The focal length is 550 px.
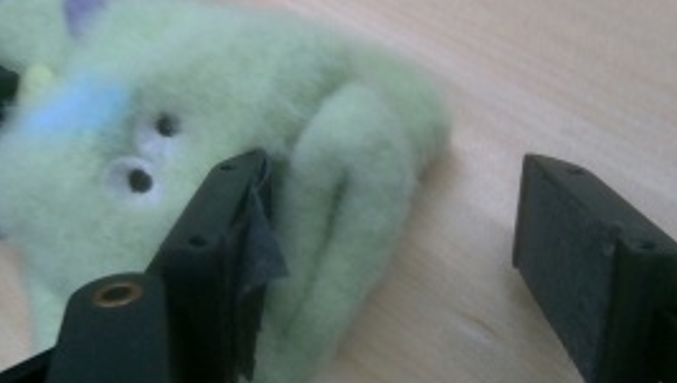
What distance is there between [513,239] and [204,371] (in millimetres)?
74

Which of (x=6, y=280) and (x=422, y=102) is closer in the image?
(x=422, y=102)

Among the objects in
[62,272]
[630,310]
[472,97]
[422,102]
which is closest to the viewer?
[630,310]

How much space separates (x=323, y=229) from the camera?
97mm

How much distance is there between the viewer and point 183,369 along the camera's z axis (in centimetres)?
6.8

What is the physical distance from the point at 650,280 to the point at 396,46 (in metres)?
0.10

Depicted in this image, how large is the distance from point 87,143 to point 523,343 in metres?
0.10

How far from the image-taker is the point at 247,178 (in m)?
0.08

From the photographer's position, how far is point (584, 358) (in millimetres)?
75

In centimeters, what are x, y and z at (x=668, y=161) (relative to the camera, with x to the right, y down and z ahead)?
(7.2, -0.7, 11.9)

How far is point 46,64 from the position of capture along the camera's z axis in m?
0.12

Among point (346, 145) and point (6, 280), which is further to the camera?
point (6, 280)

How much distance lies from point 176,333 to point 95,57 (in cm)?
7.4

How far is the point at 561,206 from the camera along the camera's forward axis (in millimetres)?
81

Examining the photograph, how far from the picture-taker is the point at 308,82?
104mm

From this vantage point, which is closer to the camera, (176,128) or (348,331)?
(176,128)

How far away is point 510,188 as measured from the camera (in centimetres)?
12.5

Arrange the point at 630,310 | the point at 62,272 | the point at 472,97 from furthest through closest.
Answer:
the point at 472,97
the point at 62,272
the point at 630,310

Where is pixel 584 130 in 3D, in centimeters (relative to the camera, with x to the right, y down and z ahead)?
(5.7, -1.4, 12.5)

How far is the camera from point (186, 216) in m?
0.07

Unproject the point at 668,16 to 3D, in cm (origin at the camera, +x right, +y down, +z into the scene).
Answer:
(8.0, -4.2, 12.9)
